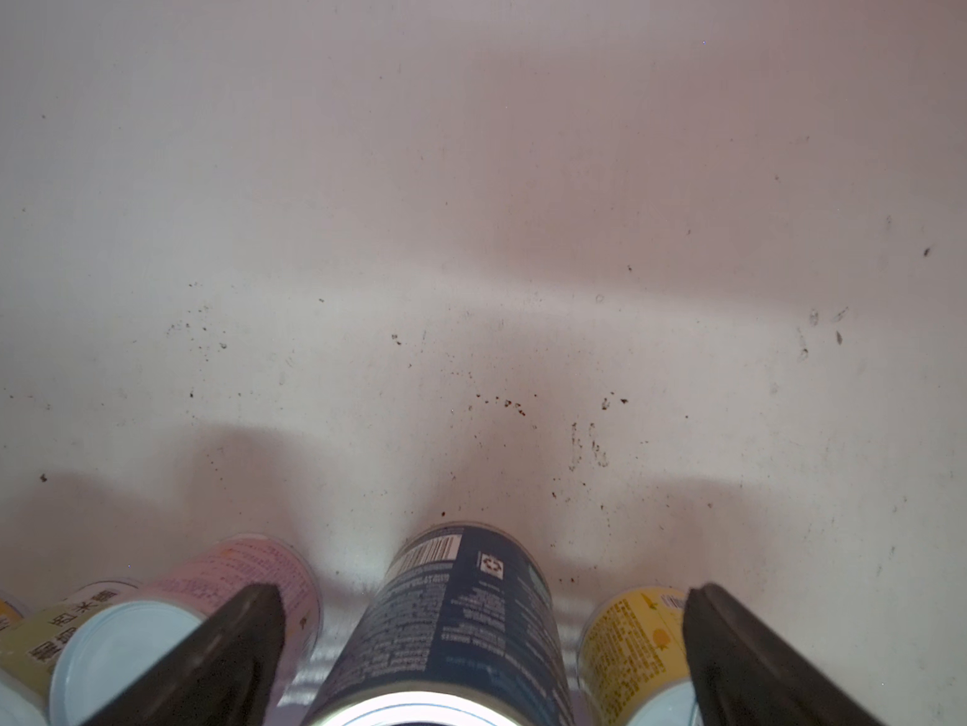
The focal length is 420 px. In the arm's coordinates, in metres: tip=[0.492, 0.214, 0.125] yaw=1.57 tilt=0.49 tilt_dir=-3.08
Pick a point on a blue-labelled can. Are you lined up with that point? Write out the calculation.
Blue-labelled can: pixel (449, 619)
Going straight down, the gripper lands at: (501, 488)
Offset right in the picture ≈ -0.015 m
Offset up in the picture ≈ -0.020 m
Picture right, in the arm's axes = (cos(yaw), sin(yaw)) = (cos(1.57), sin(1.57)) = (0.001, 1.000)
Picture up, in the arm's axes = (-sin(yaw), cos(yaw)) = (-1.000, 0.001)
Move = offset right × picture right + offset up × picture up = -0.015 × (0.001, 1.000) + (-0.020) × (-1.000, 0.001) = (0.020, -0.015) m
New position = tip + move = (0.492, 0.214) + (0.020, -0.015) = (0.512, 0.199) m
Distance to move = √(0.020² + (-0.015)²) = 0.025 m
Lined up (within 0.02 m)? 0.025 ≥ 0.02, so no
